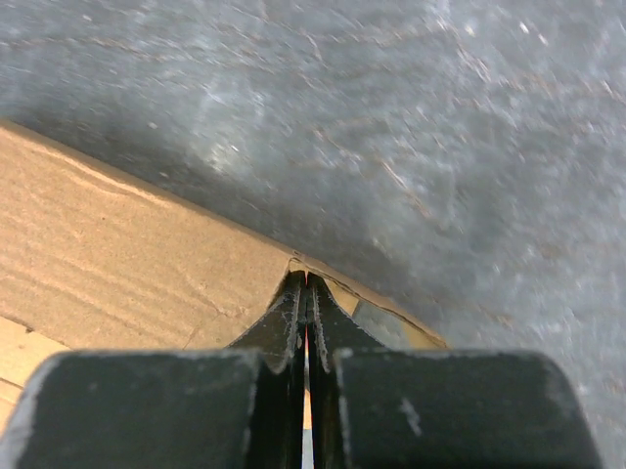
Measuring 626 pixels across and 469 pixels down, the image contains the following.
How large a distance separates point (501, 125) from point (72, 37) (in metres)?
0.223

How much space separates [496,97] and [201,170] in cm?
15.4

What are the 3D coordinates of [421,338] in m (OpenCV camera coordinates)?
(0.059, 0.055, 0.204)

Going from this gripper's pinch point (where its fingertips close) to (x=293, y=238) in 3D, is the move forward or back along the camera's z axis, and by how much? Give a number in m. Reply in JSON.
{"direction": "forward", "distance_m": 0.053}

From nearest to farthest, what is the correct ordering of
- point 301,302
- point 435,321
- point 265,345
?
point 265,345 → point 301,302 → point 435,321

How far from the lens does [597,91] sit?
185 mm

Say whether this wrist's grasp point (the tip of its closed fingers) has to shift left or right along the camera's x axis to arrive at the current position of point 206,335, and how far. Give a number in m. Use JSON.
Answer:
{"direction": "left", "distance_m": 0.050}

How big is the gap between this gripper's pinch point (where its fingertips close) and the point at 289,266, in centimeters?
3.2

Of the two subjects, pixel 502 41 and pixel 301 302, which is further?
pixel 502 41

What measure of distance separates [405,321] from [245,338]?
5.41 inches

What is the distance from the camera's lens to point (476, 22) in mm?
184

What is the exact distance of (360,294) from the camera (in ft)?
0.650

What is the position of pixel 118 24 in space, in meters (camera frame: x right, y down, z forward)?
(-0.099, -0.108, 0.194)

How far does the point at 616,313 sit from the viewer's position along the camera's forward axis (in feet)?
0.650

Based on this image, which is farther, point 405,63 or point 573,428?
point 405,63

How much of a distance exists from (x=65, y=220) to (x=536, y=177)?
236 millimetres

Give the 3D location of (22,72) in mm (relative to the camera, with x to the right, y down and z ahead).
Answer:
(-152, -86, 199)

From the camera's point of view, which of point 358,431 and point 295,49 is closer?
point 358,431

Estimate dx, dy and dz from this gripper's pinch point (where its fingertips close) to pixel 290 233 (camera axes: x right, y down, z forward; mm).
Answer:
(-9, -19, 53)

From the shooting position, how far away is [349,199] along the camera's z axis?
0.651ft

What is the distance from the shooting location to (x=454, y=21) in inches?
7.27

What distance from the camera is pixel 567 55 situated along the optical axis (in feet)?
0.603

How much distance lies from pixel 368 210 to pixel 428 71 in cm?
7.5

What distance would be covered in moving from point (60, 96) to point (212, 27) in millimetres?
89

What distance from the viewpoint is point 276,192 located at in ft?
0.656

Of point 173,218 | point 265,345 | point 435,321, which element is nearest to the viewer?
point 265,345

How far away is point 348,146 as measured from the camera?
0.195 metres
